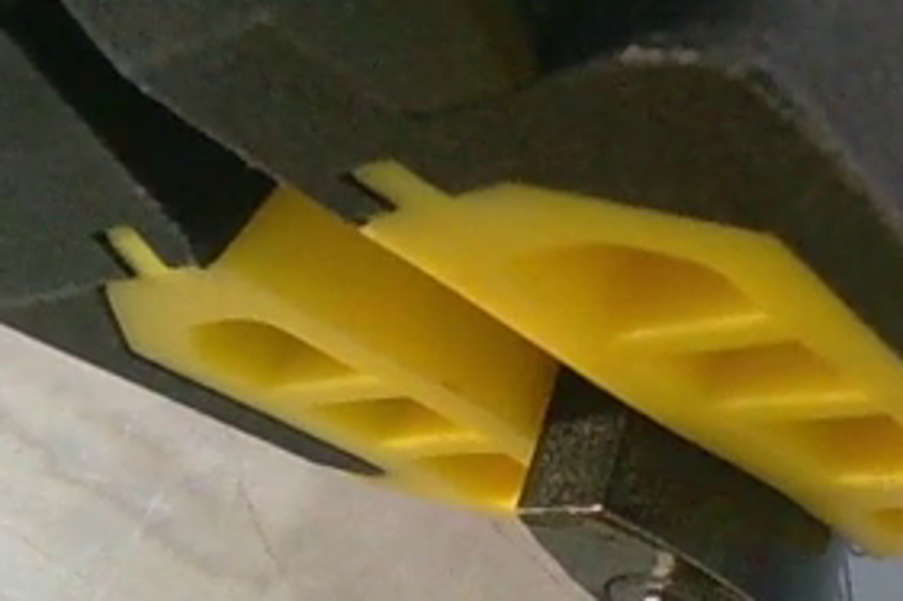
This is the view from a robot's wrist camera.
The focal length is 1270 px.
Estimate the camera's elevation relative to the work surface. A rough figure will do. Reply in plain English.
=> The camera is at 17 centimeters.
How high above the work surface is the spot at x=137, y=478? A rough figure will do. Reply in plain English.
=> It's 0 centimeters up.
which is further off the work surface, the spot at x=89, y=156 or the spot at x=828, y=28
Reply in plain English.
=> The spot at x=828, y=28 is higher.
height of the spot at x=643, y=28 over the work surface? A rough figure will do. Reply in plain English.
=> It's 15 centimeters up.
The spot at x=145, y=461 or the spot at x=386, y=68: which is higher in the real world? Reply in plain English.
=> It's the spot at x=386, y=68.
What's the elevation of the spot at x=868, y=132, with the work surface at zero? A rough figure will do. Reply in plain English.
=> It's 14 centimeters up.
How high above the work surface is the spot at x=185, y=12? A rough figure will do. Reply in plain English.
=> Its height is 14 centimeters.
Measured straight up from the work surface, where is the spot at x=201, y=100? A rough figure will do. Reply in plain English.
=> It's 13 centimeters up.
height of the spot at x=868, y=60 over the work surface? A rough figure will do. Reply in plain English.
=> It's 15 centimeters up.
